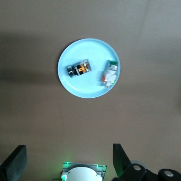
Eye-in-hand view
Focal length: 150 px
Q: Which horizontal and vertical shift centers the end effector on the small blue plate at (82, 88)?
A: Right: 1.8 cm and up: 4.5 cm.
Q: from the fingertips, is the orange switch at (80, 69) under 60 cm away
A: Yep.
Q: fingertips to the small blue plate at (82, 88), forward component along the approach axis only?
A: 32.2 cm.
